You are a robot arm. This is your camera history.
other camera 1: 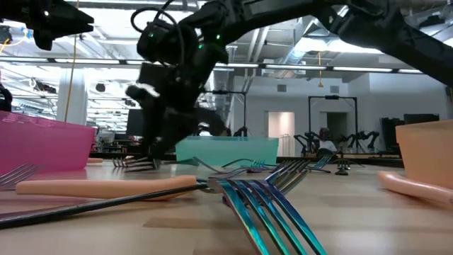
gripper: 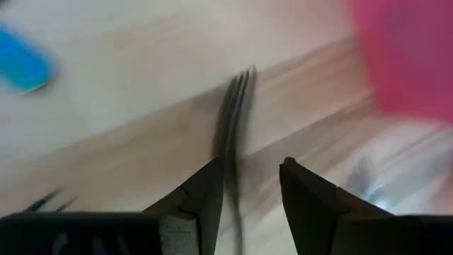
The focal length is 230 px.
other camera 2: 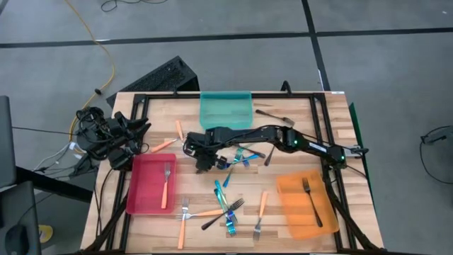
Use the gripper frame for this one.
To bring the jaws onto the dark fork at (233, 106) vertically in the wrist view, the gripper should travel 1.0 inches up.
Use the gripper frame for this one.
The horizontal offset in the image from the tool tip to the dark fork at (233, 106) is 0.3 inches to the left.
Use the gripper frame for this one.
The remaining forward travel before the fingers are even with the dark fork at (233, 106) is 0.8 inches.
